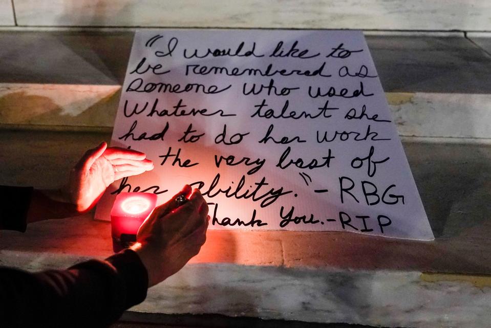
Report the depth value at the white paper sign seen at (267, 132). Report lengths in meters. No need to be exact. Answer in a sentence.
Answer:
Along the camera's viewing axis, the white paper sign seen at (267, 132) is 1.26 m out.
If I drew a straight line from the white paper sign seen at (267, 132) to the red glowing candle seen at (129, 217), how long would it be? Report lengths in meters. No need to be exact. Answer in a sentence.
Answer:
distance from the white paper sign seen at (267, 132) to the red glowing candle seen at (129, 217) is roughly 0.35 m
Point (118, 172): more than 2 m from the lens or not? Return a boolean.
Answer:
False
